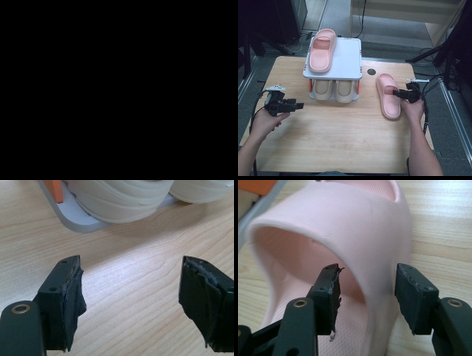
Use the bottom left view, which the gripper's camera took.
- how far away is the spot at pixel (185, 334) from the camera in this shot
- 7.4 inches
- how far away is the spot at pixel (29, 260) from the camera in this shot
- 6.7 inches
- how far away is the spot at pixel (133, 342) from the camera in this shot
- 6.7 inches
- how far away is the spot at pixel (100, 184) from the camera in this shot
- 6.5 inches
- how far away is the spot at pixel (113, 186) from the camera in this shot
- 6.4 inches
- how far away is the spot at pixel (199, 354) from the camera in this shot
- 7.2 inches
